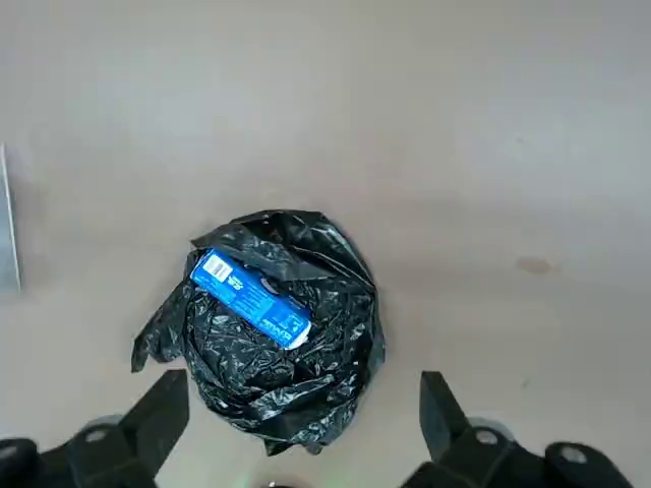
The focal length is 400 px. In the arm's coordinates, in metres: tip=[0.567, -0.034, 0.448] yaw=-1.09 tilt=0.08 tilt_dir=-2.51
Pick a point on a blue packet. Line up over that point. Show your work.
Blue packet: pixel (277, 315)
Spot straight below the gripper: (322, 226)
Offset right in the image ≈ -0.066 m
Offset up in the image ≈ -0.125 m
Image right, in the arm's axes = (cos(yaw), sin(yaw)) = (cos(-1.09), sin(-1.09)) = (0.462, -0.887)
Image up, in the arm's axes = (-sin(yaw), cos(yaw)) = (0.887, 0.462)
Move = offset right × image right + offset up × image up = -0.066 × (0.462, -0.887) + (-0.125) × (0.887, 0.462) = (-0.141, 0.001) m
Target = tip + move = (0.567, -0.034) + (-0.141, 0.001) = (0.426, -0.033) m
Distance to move = √((-0.141)² + 0.001²) = 0.141 m
Lined up before the move (within 0.02 m)? 0.141 ≥ 0.02, so no
